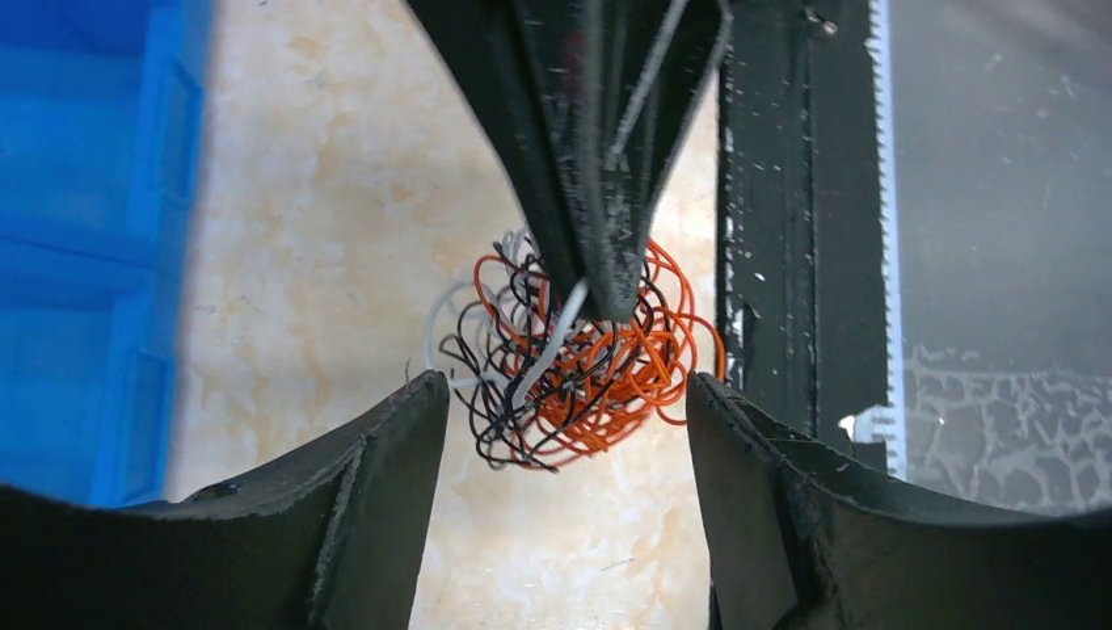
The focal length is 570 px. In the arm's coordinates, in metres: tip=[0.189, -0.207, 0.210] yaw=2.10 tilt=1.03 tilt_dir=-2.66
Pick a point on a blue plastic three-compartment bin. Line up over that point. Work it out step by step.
Blue plastic three-compartment bin: pixel (102, 58)
Spot straight below the gripper: (537, 398)
Gap right in the picture ≈ -0.262 m
Gap up in the picture ≈ 0.198 m
Picture right, in the arm's axes = (cos(yaw), sin(yaw)) = (cos(2.10), sin(2.10)) = (-0.505, 0.863)
Picture up, in the arm's axes = (-sin(yaw), cos(yaw)) = (-0.863, -0.505)
Move = gap right × picture right + gap up × picture up = -0.262 × (-0.505, 0.863) + 0.198 × (-0.863, -0.505) = (-0.039, -0.326) m
Target = tip + move = (0.189, -0.207) + (-0.039, -0.326) = (0.150, -0.533) m
Length of the move = √((-0.039)² + (-0.326)²) = 0.328 m
Already lined up (within 0.02 m)? 0.328 ≥ 0.02, so no
